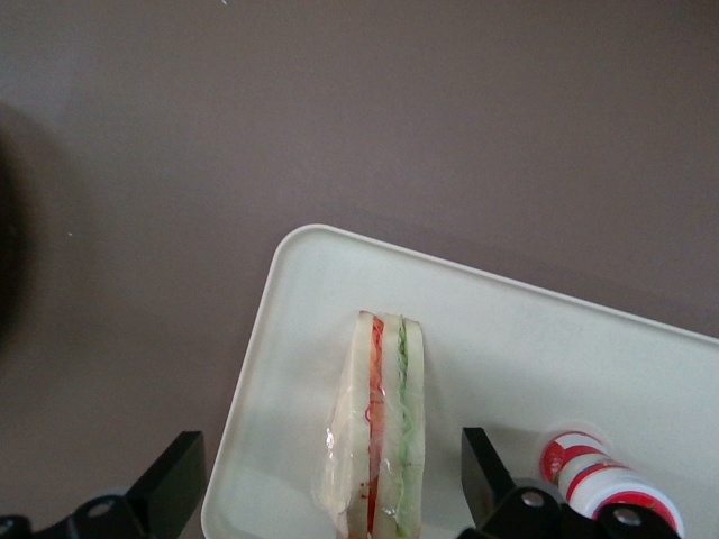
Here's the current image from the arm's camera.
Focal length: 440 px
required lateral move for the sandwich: right
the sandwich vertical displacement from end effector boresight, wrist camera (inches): down 2.0
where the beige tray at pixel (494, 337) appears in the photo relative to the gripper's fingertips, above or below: above
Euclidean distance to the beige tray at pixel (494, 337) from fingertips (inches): 7.1
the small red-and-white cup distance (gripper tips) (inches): 6.6
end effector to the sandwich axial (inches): 3.1
